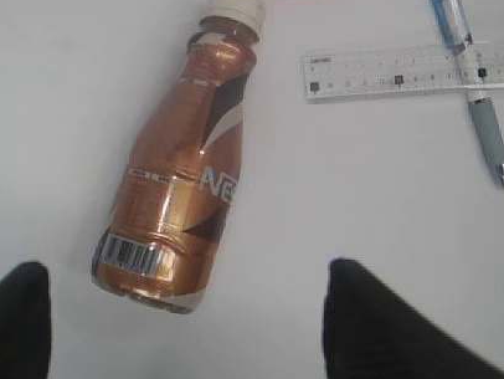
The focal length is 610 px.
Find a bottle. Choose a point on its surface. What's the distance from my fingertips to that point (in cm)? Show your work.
Where the fingertips would meet: pixel (188, 305), depth ~ 12.0 cm
Bottle: pixel (158, 245), depth ~ 27.8 cm
Ahead = object depth - fingertip depth = 27.8 - 12.0 = 15.8 cm
Right of the fingertips ~ -1.1 cm
Down from the fingertips ~ 1.4 cm
Total distance = sqrt(ahead**2 + right**2 + down**2) = sqrt(15.8**2 + (-1.1)**2 + 1.4**2) = 15.9 cm
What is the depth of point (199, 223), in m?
0.284
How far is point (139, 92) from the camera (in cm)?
34.4
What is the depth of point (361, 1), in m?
0.368
